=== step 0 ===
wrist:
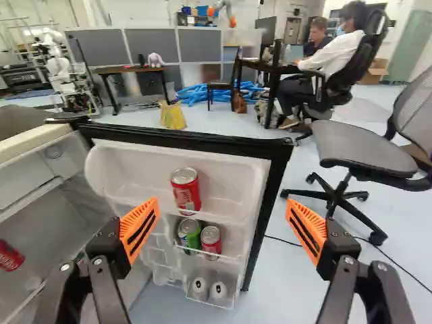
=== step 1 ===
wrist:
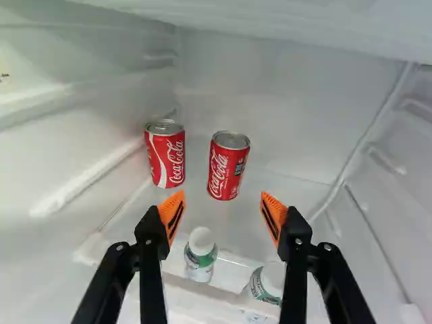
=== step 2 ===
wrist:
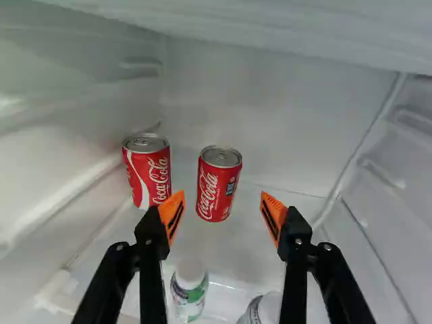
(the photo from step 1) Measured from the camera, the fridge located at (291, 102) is two hundred eighty-four millimetres away.
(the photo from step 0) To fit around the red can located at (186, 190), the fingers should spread fifty-five millimetres.
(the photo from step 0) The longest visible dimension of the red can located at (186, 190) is ninety-five millimetres.
